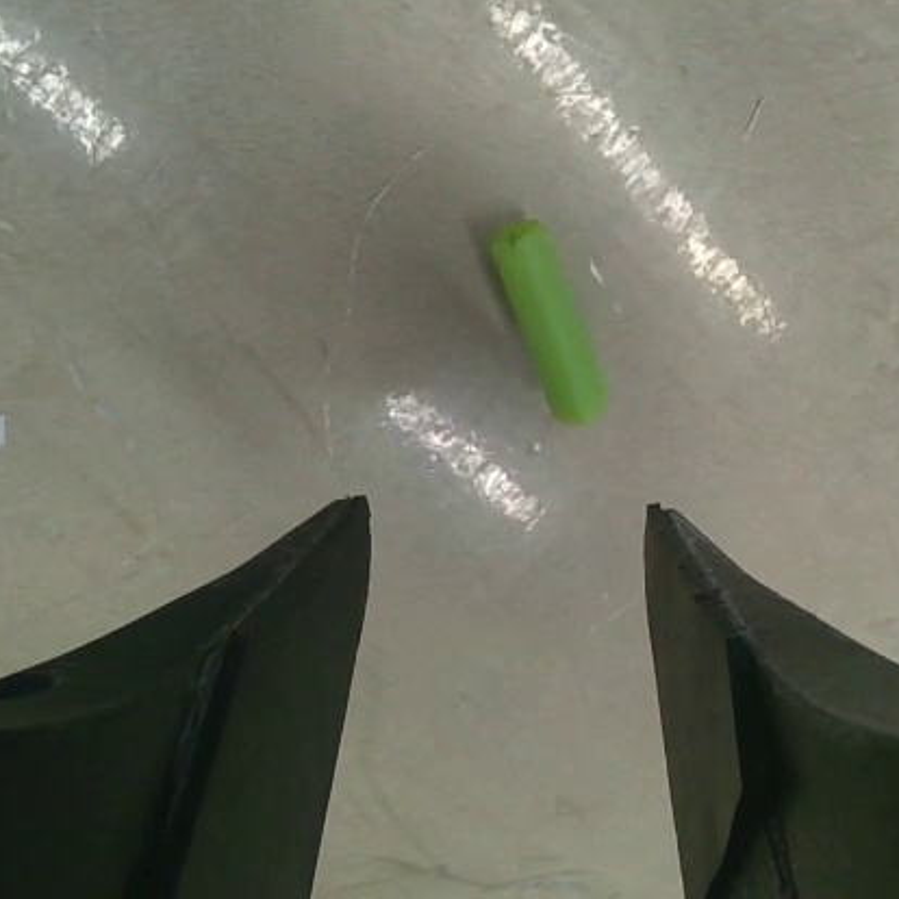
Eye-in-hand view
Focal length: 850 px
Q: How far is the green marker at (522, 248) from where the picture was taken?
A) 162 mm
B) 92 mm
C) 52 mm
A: A
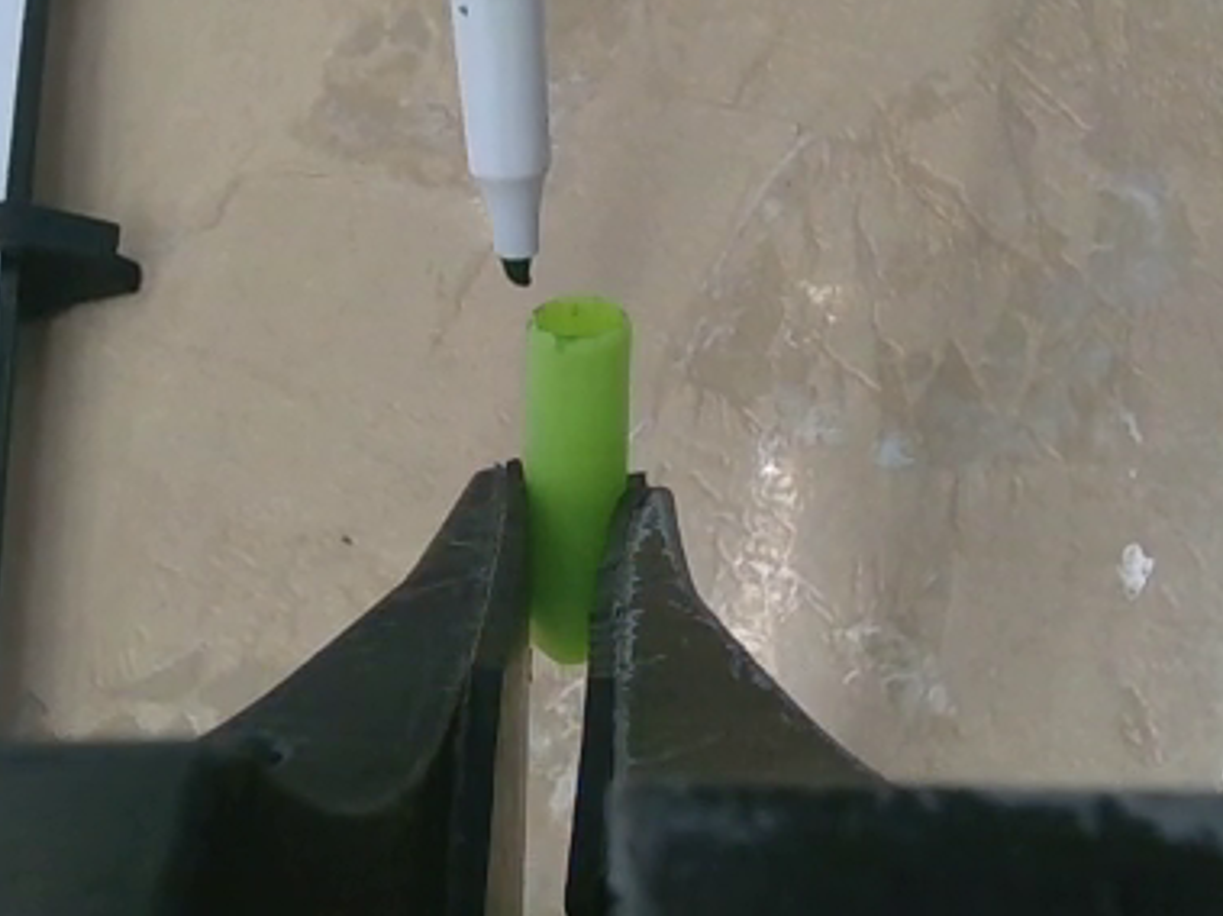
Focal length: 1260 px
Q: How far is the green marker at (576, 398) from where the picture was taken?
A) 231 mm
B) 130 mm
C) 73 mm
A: B
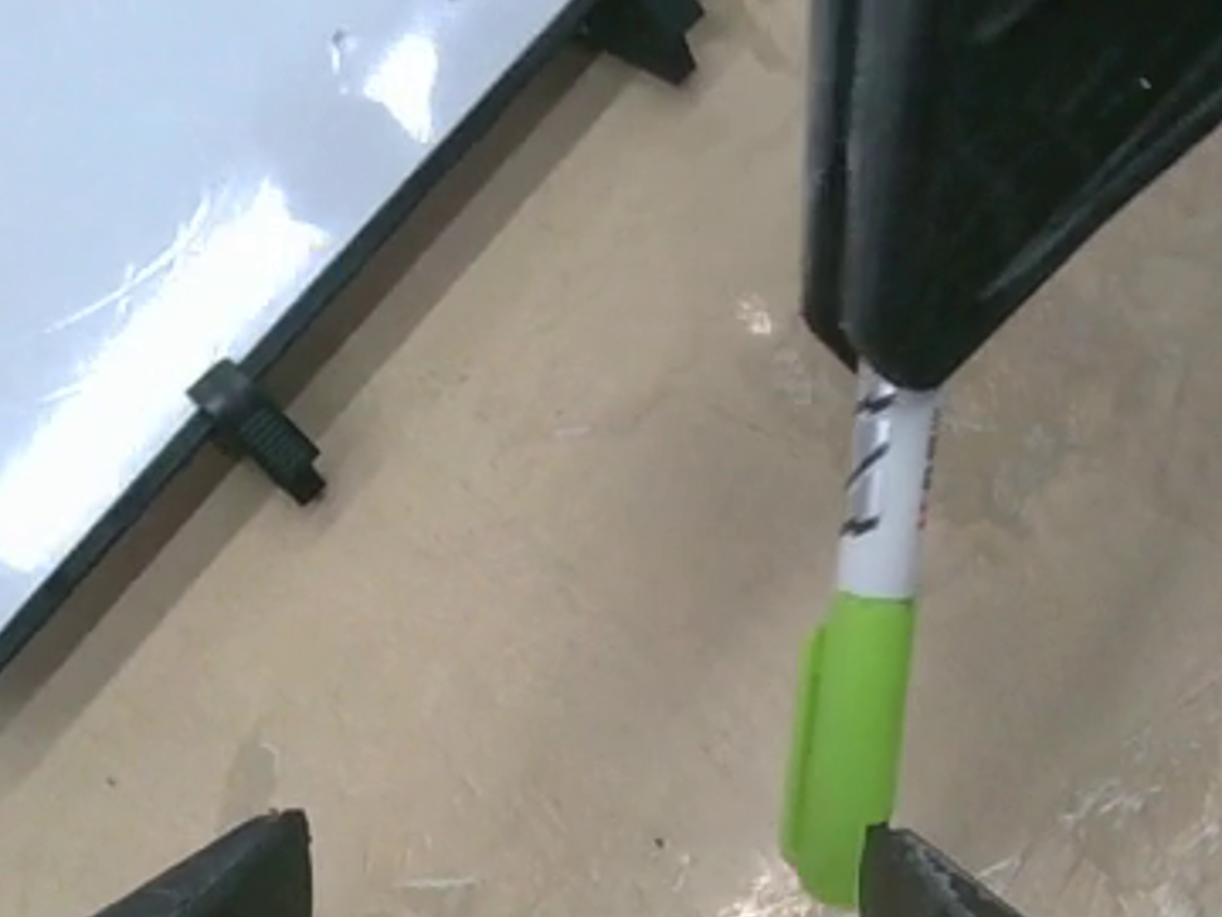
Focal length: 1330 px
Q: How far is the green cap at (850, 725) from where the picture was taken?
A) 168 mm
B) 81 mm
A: A
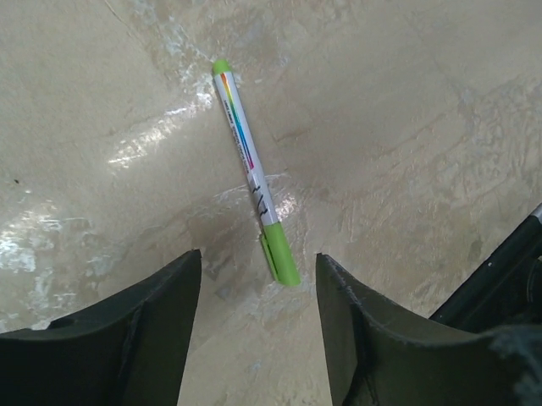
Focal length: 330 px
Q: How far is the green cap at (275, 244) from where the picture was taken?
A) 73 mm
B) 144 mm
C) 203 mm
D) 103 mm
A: C
